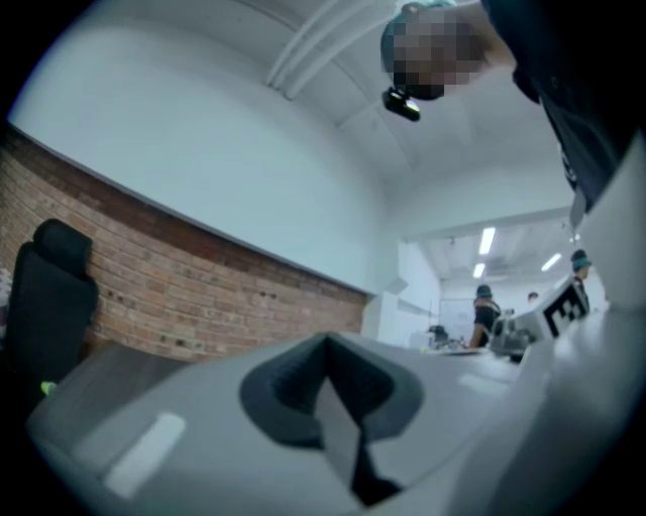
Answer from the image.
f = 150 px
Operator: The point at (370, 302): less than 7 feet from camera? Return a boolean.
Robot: true
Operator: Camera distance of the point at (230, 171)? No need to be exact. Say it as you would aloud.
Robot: two feet
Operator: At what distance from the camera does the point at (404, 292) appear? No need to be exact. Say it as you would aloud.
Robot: six feet
